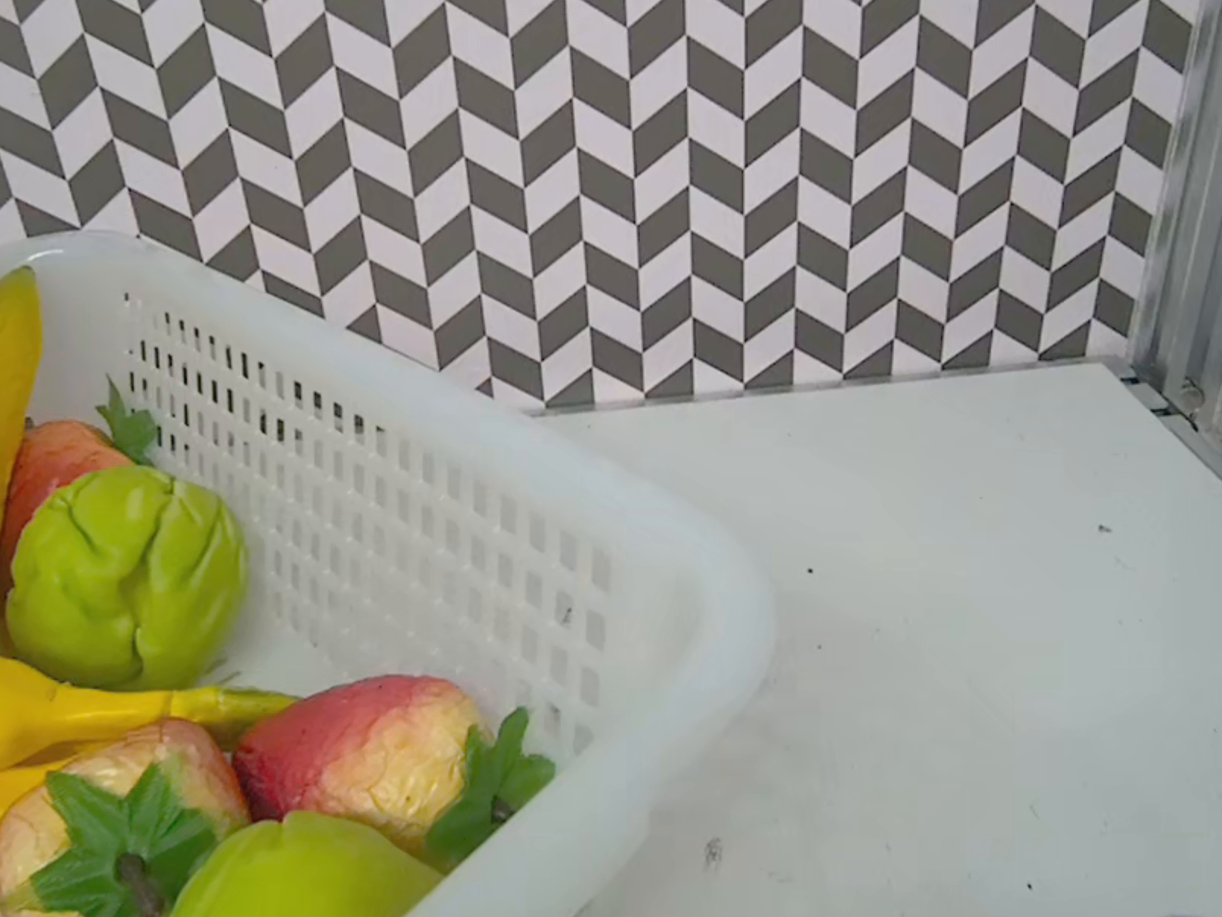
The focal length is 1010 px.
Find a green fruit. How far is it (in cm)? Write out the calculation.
Position in the image: (131, 554)
Edges: (14, 556), (240, 601)
Apparent span = sqrt((240 - 14)**2 + (601 - 556)**2) = 230 px
Real span ~ 6.4 cm
Depth = focal length * real span / apparent span = 1010 * 6.4 / 230 = 28.1 cm
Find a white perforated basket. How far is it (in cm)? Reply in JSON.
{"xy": [455, 548], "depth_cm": 26.0}
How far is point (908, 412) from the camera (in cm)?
43.7
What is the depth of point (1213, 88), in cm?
41.8
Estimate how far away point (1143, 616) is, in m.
0.331
